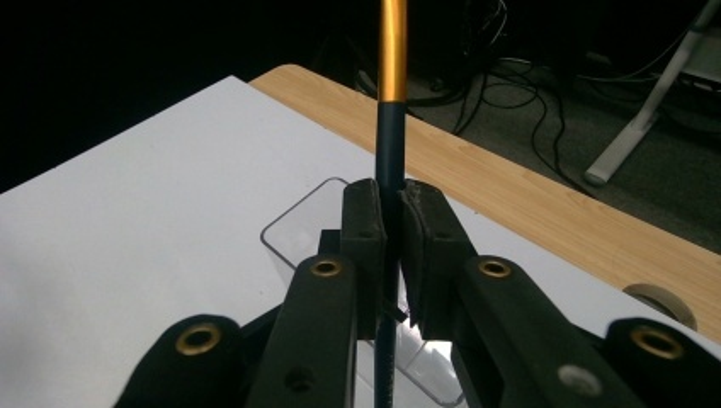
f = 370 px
Find the depth of the holder at [298, 225].

0.220 meters.

How far is pixel [72, 206] from where the picture was taken?

0.381 meters.

Estimate the distance from the camera to pixel [276, 106].

0.470 meters.

Which object has the greater depth, pixel [48, 379] or pixel [67, 259]?

Pixel [67, 259].

What's the as-the-crow-flies distance from pixel [97, 114] to the holder at [298, 225]?

0.764 meters.

So how far away from us is pixel [118, 315] in this picture?

0.294 meters.

Compare the depth of pixel [43, 378] and pixel [97, 114]. Which is farther?

Pixel [97, 114].

